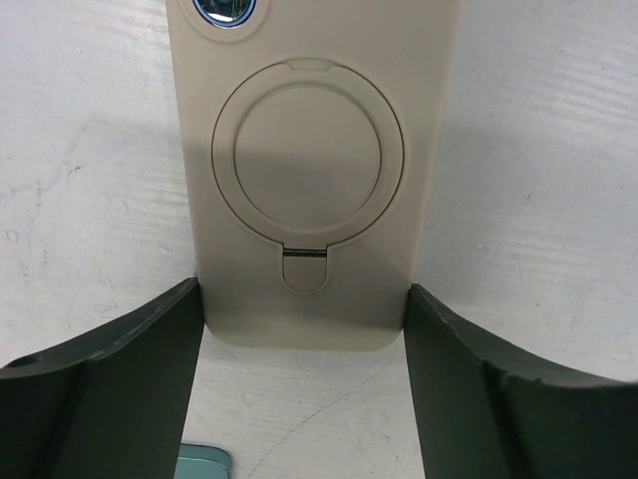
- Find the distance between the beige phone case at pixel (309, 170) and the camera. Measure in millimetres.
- The camera is 116 millimetres from the beige phone case at pixel (309, 170).
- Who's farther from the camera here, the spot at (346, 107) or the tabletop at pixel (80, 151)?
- That would be the tabletop at pixel (80, 151).
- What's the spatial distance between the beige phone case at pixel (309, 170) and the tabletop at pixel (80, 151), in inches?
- Estimated: 3.1 inches.
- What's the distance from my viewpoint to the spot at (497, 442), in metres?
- It's roughly 0.067 metres from the lens.
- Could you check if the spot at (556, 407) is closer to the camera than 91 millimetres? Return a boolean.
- true
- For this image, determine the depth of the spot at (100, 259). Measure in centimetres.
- It's about 14.8 centimetres away.
